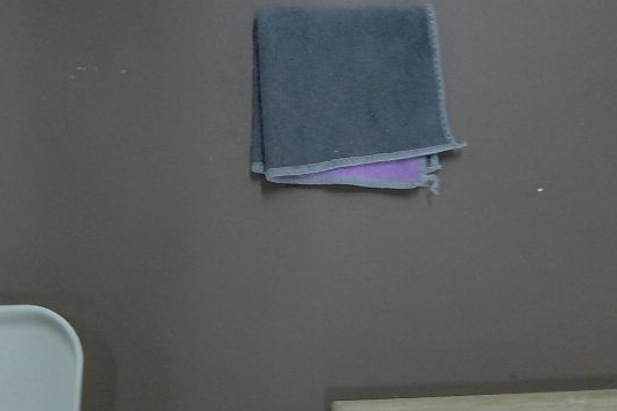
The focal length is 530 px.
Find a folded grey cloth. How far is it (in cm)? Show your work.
Position in the image: (347, 90)
Opposite edges: (254, 95), (445, 100)
Apparent size = √((445 - 254)² + (100 - 95)²) = 191 px
True size ≈ 12.9 cm
Distance = focal length × true size / apparent size = 530 × 12.9 / 191 = 35.8 cm
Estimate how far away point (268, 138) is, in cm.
33.7
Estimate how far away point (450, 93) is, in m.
0.373
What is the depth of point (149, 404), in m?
0.313
